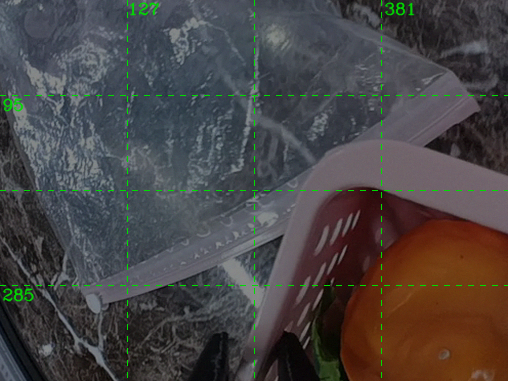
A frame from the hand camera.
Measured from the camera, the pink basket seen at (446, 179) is 5.9cm away.
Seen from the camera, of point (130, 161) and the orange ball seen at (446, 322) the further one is point (130, 161).
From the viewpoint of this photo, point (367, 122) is 14.5cm away.
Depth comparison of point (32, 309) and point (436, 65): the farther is point (32, 309).
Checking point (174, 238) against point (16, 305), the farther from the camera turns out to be point (16, 305).
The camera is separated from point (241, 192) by 17.3cm.
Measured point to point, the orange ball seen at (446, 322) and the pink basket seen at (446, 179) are 4.5cm apart.
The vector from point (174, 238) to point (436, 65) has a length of 15.9cm.
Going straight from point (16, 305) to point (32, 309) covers 3.5cm.
